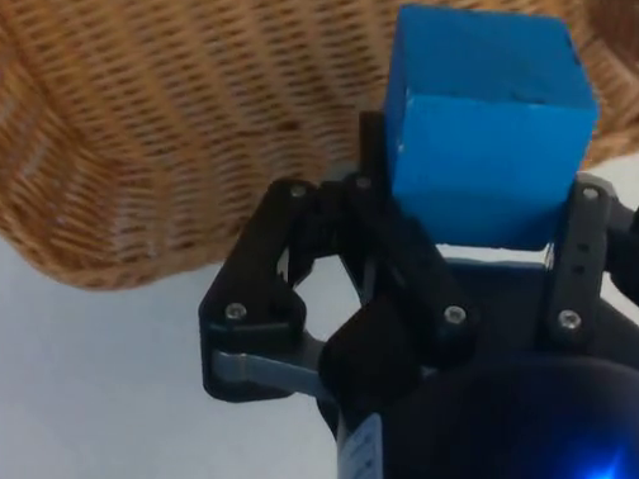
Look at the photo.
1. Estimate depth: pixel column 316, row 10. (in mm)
Approximately 330 mm.
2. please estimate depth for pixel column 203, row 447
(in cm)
I'd estimate 51.3 cm.
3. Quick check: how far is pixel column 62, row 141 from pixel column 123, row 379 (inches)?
About 6.9 in.
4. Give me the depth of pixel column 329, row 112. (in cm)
The camera is 35.4 cm from pixel column 329, row 112.
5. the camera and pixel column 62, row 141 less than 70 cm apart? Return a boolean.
true
